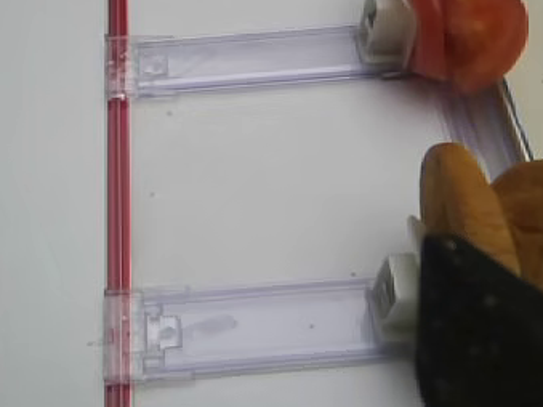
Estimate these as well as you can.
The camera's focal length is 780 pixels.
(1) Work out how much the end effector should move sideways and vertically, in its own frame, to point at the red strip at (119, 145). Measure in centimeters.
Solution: left by 3.7; down by 8.6
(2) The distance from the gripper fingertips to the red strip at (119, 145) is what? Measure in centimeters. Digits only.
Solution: 26.9
